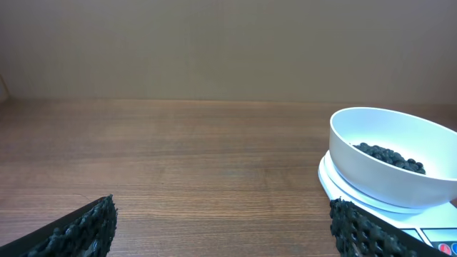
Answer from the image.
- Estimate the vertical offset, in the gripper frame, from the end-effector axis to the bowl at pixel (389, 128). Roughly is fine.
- 8 cm down
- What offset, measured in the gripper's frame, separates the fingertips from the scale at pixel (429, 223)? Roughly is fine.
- 23 cm right, 15 cm down, 12 cm forward
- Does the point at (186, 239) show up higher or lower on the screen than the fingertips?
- lower
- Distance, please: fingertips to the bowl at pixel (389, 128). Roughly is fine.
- approx. 36 cm
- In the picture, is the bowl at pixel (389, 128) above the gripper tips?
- yes
